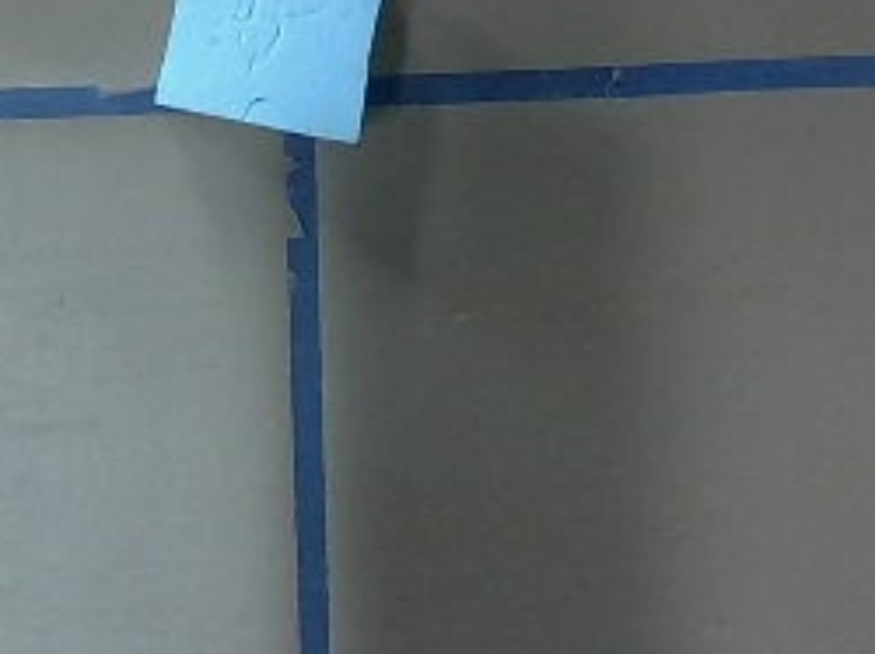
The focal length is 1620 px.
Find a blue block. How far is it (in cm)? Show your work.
Pixel: (274, 26)
Endpoints: (176, 1), (369, 38)
Size in pixels = sqrt((369 - 176)^2 + (38 - 1)^2) = 197 px
Physical size: about 5.6 cm
Distance from the camera = focal length * physical size / size in pixels = 1620 * 5.6 / 197 = 46.1 cm
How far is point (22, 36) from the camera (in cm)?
52.0
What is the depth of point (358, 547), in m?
0.53
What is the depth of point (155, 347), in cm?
52.6
